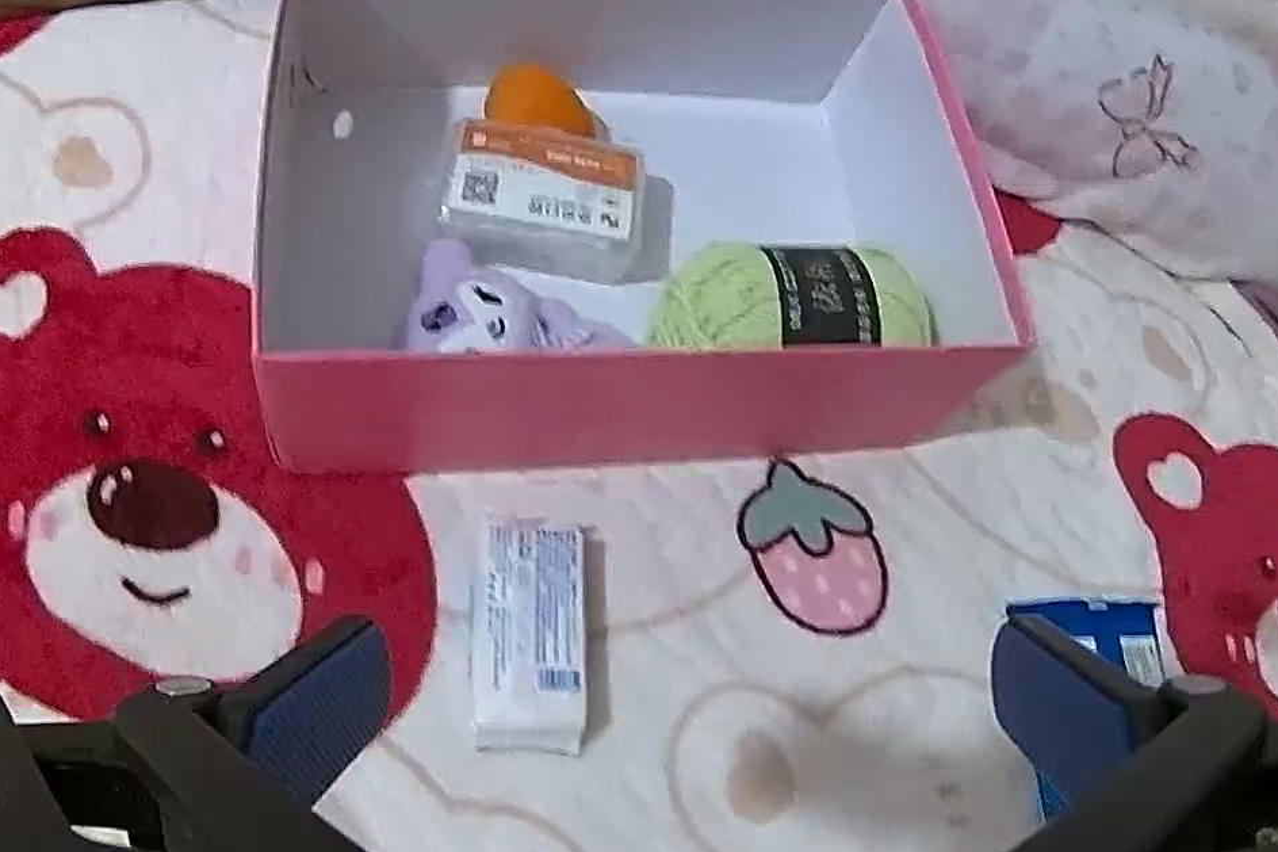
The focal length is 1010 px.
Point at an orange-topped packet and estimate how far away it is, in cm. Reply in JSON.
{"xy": [551, 201], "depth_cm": 44.1}
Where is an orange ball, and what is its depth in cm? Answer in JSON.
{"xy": [521, 96], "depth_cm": 46.4}
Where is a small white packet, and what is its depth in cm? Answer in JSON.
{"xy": [530, 585], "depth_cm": 38.1}
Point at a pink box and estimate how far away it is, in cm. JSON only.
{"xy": [785, 96], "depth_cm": 53.9}
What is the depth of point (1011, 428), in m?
0.499
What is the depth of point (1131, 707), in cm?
9.3
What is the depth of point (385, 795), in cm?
34.4
